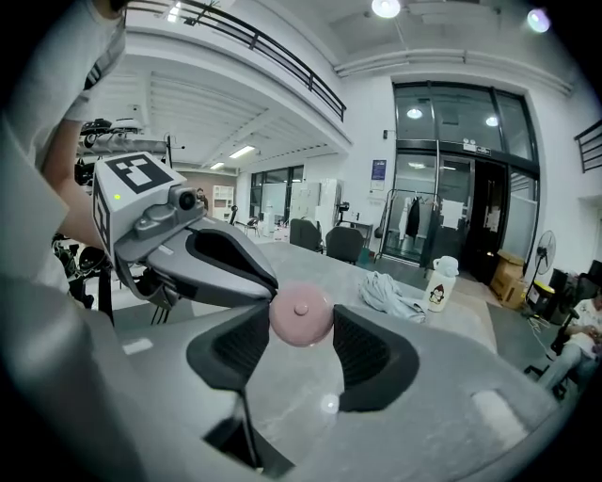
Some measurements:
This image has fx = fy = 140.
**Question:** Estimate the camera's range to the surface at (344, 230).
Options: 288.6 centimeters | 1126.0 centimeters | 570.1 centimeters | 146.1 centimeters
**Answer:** 146.1 centimeters

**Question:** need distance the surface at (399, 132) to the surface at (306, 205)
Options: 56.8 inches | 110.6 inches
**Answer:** 110.6 inches

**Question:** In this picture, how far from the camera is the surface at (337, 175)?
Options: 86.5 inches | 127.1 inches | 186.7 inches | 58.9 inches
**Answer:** 127.1 inches

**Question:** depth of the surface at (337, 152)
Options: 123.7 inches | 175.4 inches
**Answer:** 123.7 inches

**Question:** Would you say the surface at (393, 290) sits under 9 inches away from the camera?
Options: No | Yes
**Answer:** No

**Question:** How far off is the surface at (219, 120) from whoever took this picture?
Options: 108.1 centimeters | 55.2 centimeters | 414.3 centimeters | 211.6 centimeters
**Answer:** 211.6 centimeters

